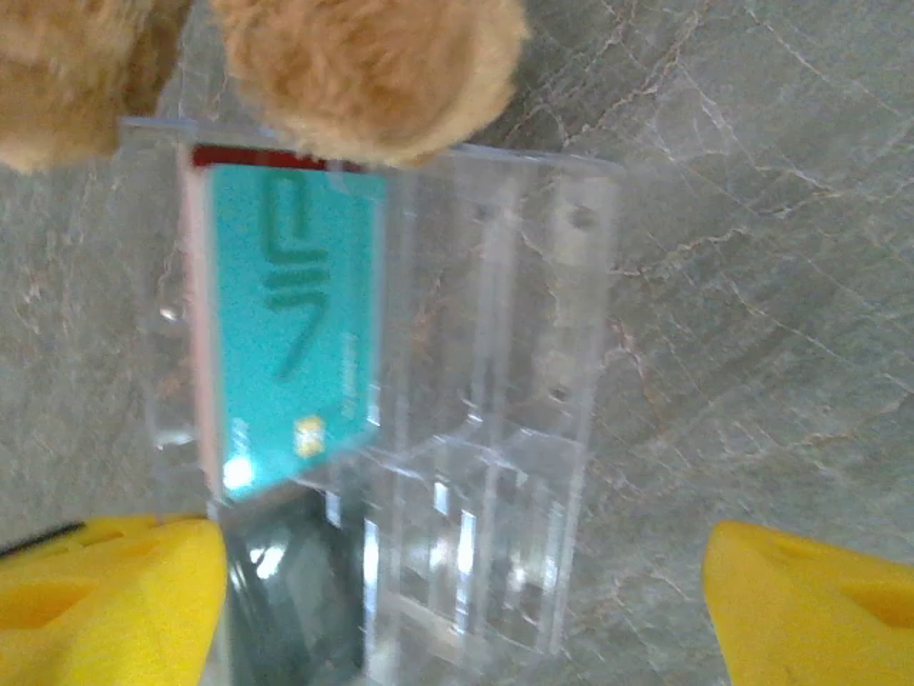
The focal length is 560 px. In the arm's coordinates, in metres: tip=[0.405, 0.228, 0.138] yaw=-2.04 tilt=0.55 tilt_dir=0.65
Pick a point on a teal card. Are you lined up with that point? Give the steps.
Teal card: at (296, 232)
Going straight down, the gripper lands at: (626, 373)
Offset right in the image ~ -0.062 m
Offset up in the image ~ 0.050 m
Image right, in the arm's axes = (cos(yaw), sin(yaw)) = (cos(-2.04), sin(-2.04)) = (-0.452, -0.892)
Image up, in the arm's axes = (-sin(yaw), cos(yaw)) = (0.892, -0.452)
Move = offset right * image right + offset up * image up = -0.062 * (-0.452, -0.892) + 0.050 * (0.892, -0.452) = (0.073, 0.033) m
Target = tip + move = (0.405, 0.228) + (0.073, 0.033) = (0.478, 0.261) m
Distance to move = sqrt(0.073**2 + 0.033**2) = 0.080 m
Lined up (within 0.02 m)? 0.080 >= 0.02, so no
